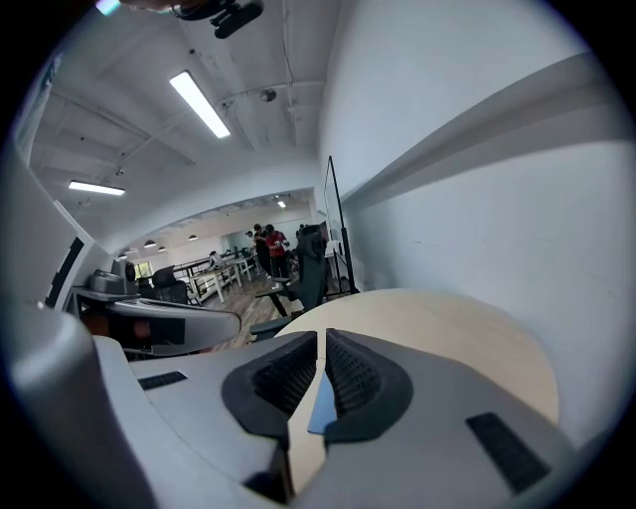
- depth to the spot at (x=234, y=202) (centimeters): 298.5
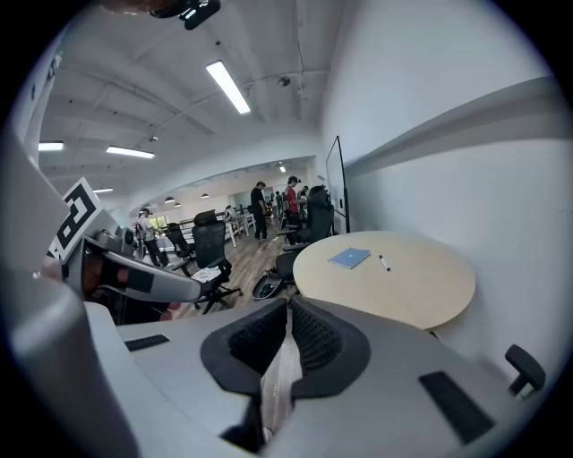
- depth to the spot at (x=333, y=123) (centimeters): 200.9
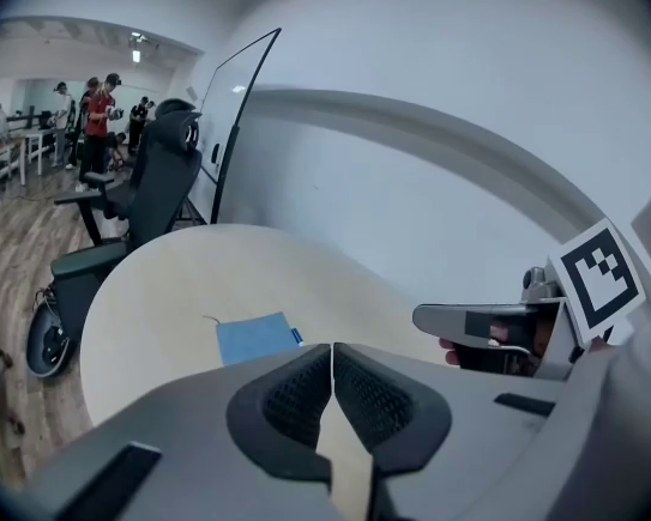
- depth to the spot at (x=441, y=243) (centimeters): 71.3
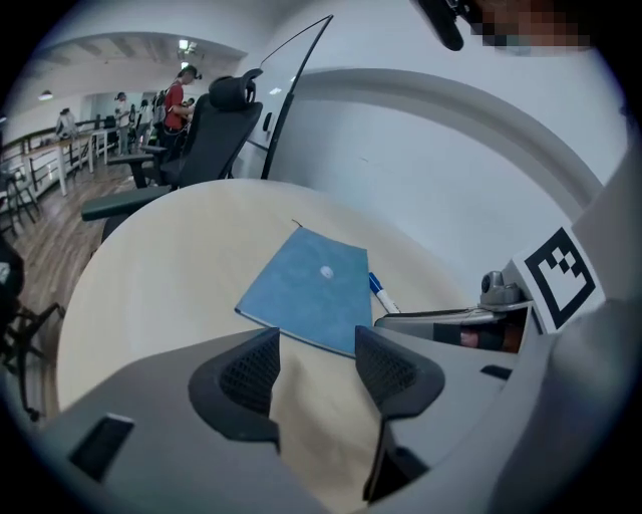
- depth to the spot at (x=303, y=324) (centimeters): 15.1
